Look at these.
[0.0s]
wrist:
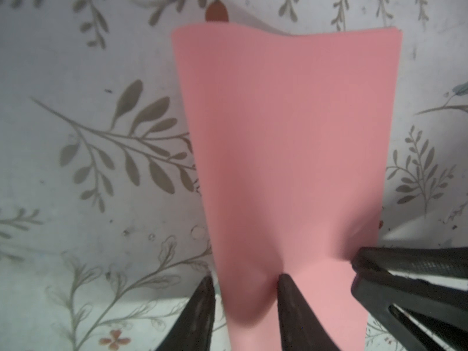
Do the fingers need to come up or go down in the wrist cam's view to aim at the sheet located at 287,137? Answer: up
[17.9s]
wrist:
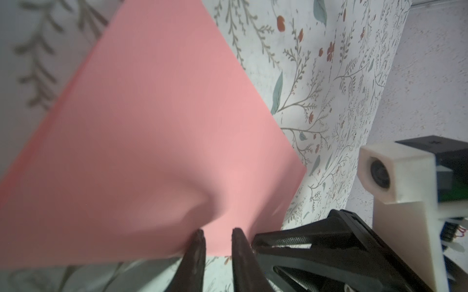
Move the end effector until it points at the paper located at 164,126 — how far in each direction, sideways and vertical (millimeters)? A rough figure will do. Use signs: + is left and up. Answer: (22, 64)
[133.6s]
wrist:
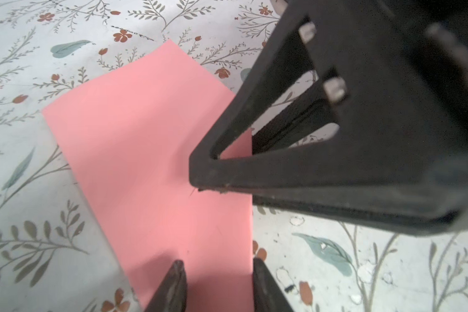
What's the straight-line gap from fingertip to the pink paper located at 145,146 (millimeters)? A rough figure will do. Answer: 81
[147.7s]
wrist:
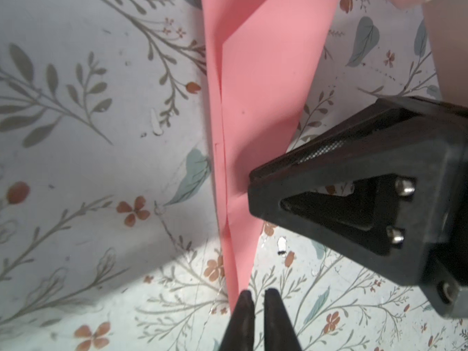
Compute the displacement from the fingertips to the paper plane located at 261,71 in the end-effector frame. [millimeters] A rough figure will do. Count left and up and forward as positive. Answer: (-1, 76, 65)
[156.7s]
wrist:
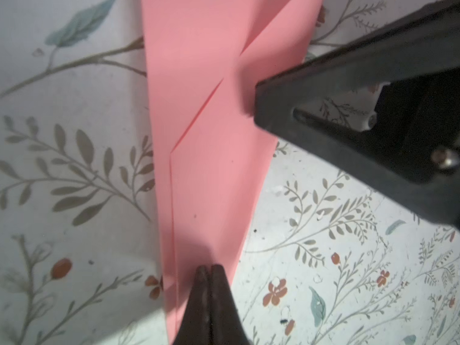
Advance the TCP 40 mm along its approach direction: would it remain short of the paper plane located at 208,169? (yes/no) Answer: no
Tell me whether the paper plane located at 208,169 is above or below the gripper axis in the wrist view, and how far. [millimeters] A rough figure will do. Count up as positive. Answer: 44
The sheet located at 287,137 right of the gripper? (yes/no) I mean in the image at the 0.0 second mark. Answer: yes
